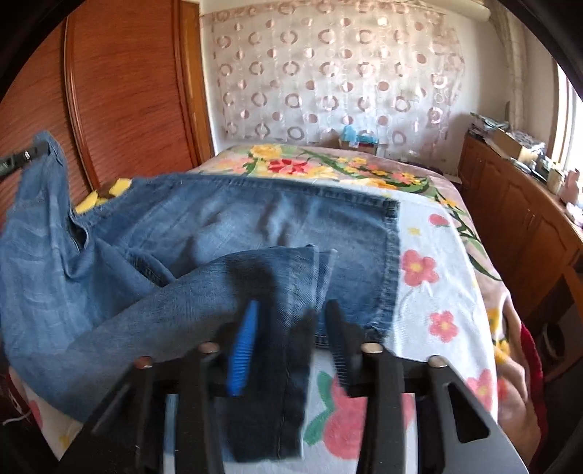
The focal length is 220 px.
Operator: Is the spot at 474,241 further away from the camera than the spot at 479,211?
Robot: no
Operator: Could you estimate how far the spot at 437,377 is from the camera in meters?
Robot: 0.06 m
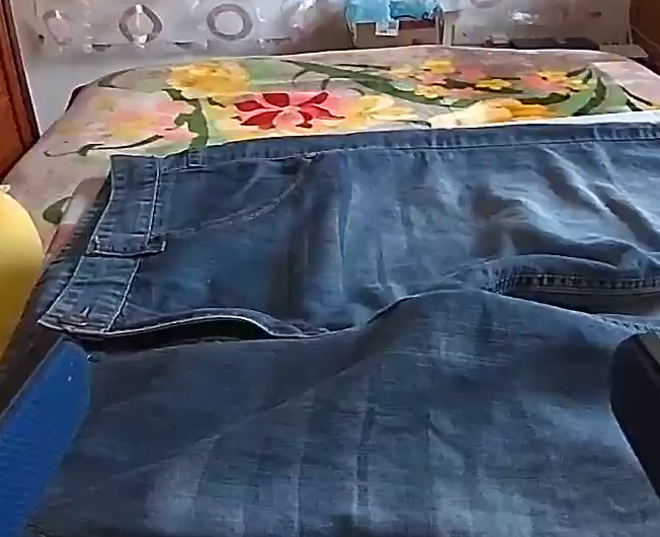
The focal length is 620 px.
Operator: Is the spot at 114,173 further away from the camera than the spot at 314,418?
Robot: yes
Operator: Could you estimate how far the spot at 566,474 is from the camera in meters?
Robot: 0.25 m
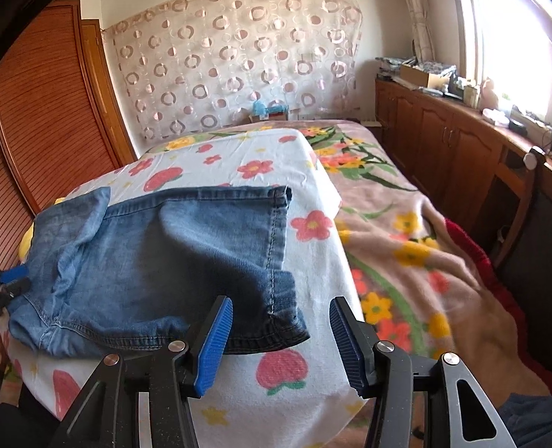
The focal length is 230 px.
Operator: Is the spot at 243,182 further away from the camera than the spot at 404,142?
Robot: no
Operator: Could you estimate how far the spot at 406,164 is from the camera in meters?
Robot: 1.49 m
